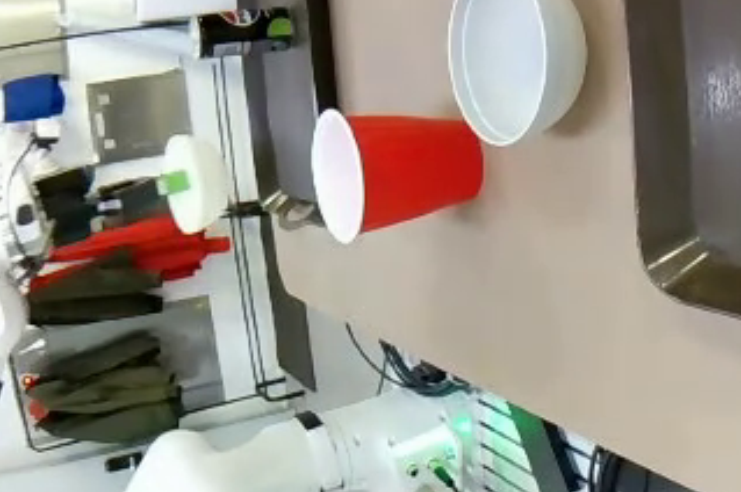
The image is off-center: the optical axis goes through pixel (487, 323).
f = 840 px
Q: What is the position of the red cup in millimeters, measured from the camera along the axes x right, y down, z forward?
A: -70, -104, 571
